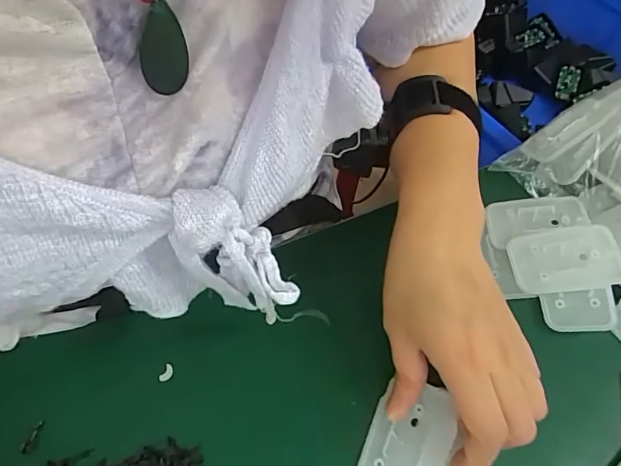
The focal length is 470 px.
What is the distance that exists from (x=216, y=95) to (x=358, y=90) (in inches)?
2.69

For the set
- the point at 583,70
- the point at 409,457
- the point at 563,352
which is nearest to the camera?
the point at 409,457

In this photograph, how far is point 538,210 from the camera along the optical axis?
336 mm

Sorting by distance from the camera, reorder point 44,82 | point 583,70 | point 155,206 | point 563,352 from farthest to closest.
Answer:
point 583,70
point 563,352
point 155,206
point 44,82

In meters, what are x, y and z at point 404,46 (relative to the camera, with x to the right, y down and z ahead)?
(0.064, -0.126, 0.304)

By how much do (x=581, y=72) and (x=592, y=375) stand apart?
1.895 ft

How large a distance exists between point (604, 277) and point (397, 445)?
171 millimetres

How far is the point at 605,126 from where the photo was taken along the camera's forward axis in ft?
1.079

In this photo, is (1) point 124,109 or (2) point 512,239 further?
(2) point 512,239

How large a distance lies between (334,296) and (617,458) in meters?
0.186

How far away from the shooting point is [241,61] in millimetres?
191

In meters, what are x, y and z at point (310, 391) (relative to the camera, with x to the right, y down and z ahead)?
(0.001, 0.096, 0.293)

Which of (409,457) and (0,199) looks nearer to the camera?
(0,199)

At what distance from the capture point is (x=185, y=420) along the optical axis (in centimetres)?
29.4

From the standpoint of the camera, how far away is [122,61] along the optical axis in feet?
0.548

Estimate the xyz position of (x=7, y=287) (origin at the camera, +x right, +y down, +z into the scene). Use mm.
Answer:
(-124, 22, 199)

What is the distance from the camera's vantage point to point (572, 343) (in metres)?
0.301

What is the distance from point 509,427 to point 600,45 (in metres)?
0.703

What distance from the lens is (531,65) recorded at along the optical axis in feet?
2.312

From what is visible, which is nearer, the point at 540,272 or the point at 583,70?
the point at 540,272

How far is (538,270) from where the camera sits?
0.311 metres

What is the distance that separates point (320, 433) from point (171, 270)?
0.132 meters

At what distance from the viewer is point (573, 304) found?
30.1cm
